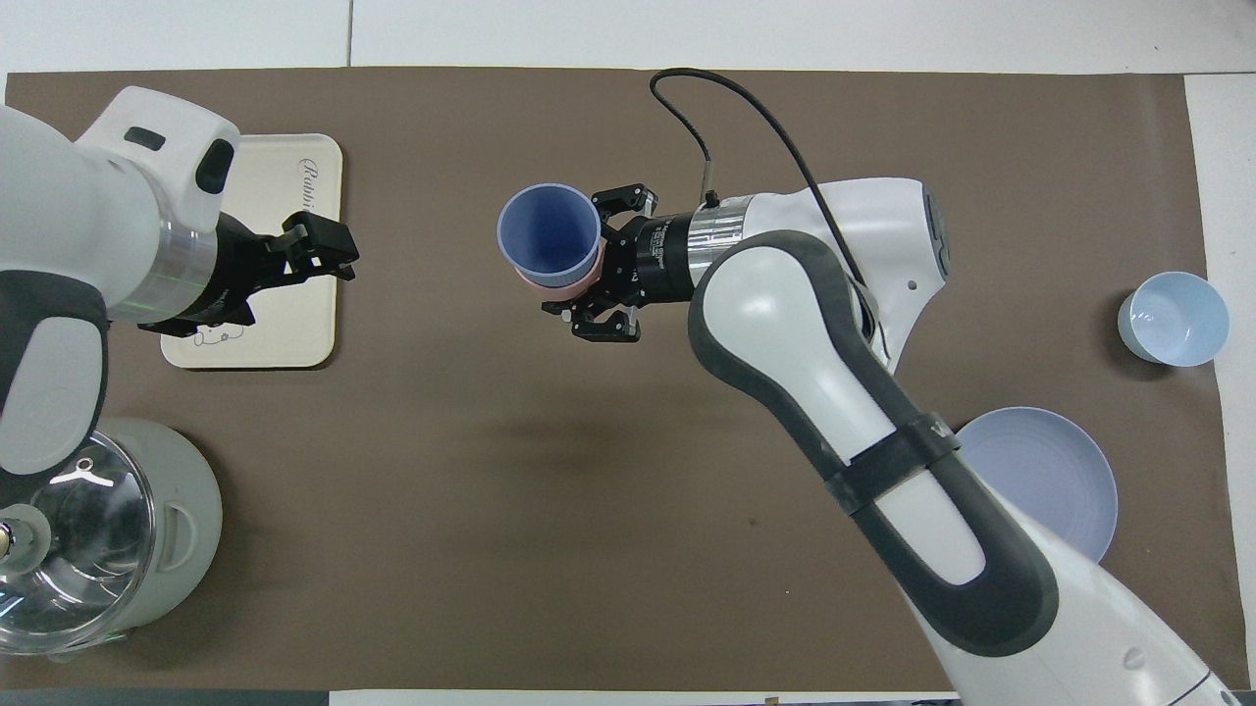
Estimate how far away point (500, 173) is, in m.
0.886
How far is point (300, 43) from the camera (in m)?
0.911
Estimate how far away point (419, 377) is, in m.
0.853
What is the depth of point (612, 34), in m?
0.913
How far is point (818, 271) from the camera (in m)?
0.376
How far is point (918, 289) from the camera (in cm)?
44.4
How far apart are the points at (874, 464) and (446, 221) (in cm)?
69.2
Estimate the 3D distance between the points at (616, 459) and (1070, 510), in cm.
56.4
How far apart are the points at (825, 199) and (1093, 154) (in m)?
0.655
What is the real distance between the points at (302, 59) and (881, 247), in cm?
83.0
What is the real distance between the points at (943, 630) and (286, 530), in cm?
76.8
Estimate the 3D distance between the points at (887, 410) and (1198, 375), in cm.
77.7
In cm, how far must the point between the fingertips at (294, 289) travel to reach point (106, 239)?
26.0
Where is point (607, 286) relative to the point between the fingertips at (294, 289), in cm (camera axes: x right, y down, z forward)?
26.0, -0.5, 2.7
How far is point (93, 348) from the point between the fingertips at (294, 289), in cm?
26.3
